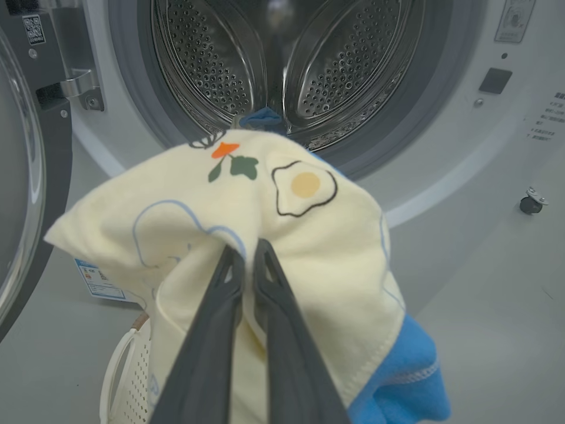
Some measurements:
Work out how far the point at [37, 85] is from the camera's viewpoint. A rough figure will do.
0.21 meters
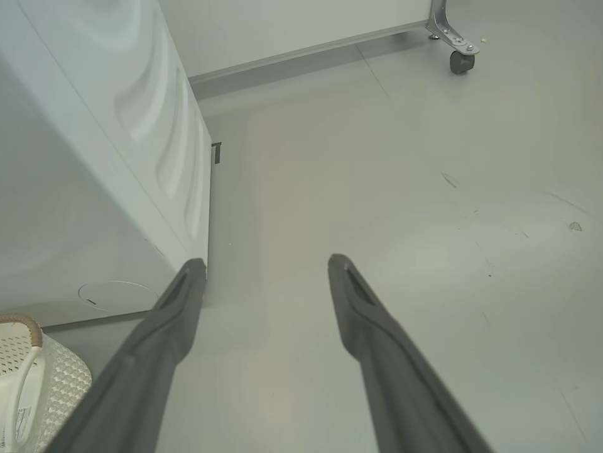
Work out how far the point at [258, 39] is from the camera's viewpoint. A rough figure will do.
0.77 meters
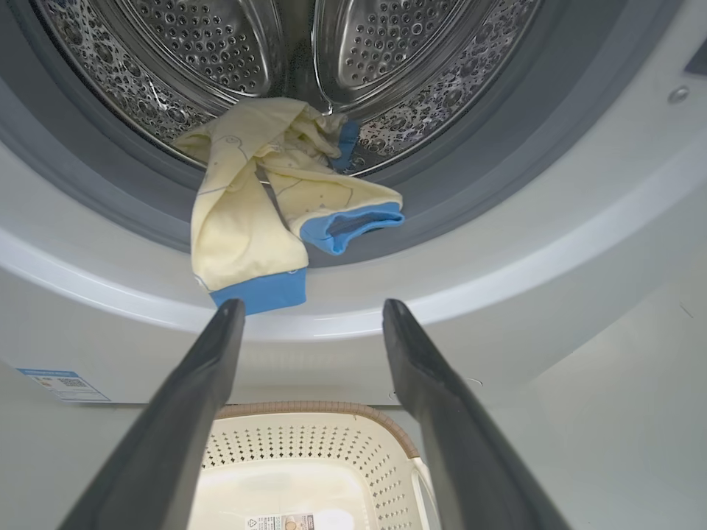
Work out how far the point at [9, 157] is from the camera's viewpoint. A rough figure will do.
0.16 meters
